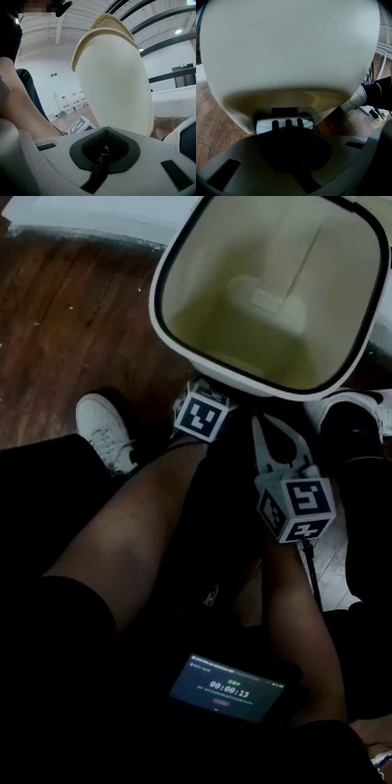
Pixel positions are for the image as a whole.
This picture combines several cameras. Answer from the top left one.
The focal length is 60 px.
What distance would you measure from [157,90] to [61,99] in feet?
17.152

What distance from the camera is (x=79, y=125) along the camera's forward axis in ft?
0.483

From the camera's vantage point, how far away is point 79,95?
7.281ft

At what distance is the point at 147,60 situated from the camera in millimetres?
3085

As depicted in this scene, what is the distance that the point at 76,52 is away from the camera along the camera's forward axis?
0.151m

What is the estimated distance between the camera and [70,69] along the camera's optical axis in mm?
2256

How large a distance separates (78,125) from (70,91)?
2.293 meters

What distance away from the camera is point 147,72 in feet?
10.921

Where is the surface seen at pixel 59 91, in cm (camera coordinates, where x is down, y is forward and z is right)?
(-22.0, 201.1, -143.9)

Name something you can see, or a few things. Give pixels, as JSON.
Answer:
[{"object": "lid", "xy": [111, 20]}]

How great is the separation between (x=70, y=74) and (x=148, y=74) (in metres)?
5.226

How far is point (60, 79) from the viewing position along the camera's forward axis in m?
2.062

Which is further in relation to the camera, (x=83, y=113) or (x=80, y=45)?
(x=83, y=113)

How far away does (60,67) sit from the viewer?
2085 millimetres

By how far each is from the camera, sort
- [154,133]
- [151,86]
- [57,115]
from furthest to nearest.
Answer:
1. [151,86]
2. [57,115]
3. [154,133]

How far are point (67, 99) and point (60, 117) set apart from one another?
66.2 centimetres

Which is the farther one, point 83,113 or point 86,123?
point 83,113

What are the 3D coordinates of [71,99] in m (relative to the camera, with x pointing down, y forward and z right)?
(0.059, 2.113, -0.989)
